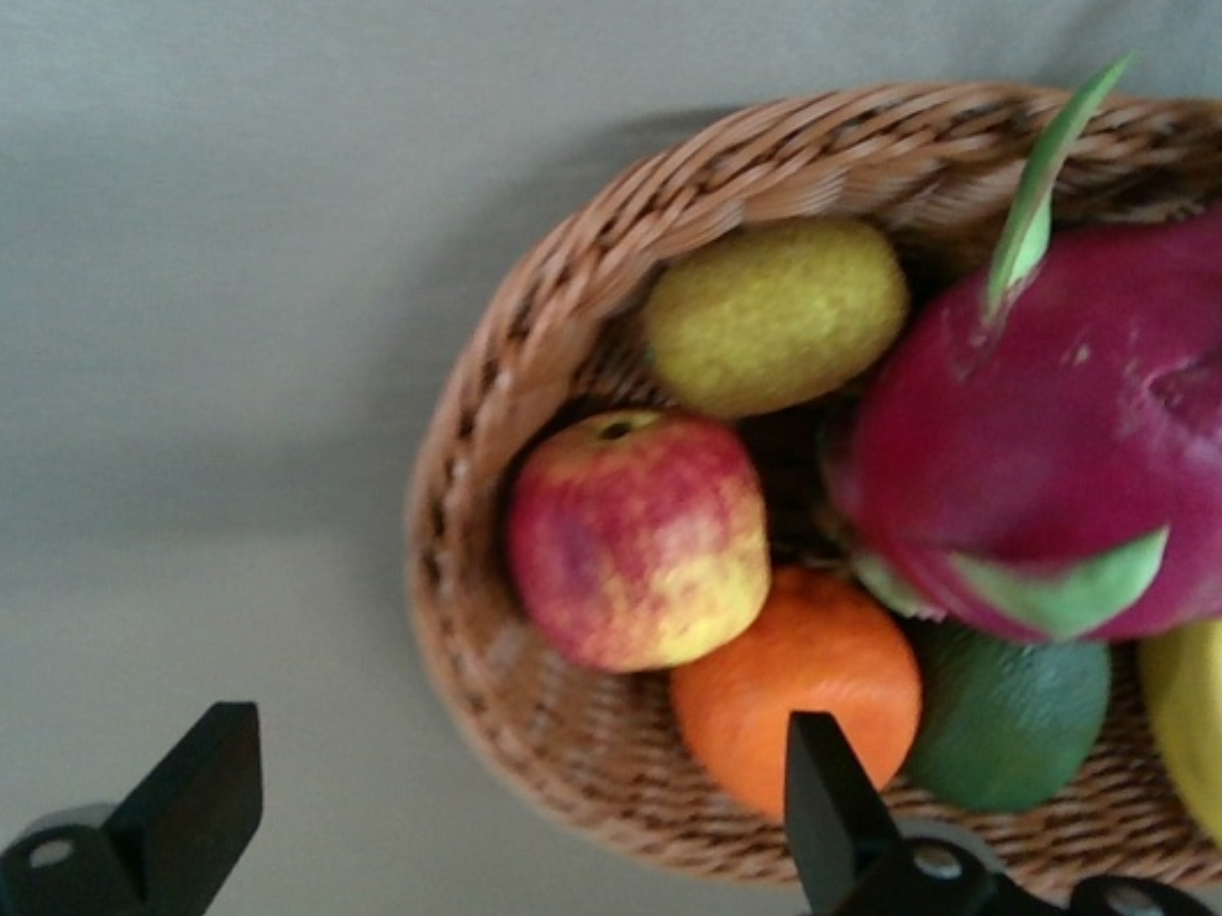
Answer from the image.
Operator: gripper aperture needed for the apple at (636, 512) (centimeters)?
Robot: roughly 6.8 cm
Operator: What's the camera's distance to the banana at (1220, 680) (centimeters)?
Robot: roughly 23.5 cm
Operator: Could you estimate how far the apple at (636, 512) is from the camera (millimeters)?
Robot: roughly 216 mm
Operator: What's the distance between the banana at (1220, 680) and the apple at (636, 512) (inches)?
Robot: roughly 6.5 in
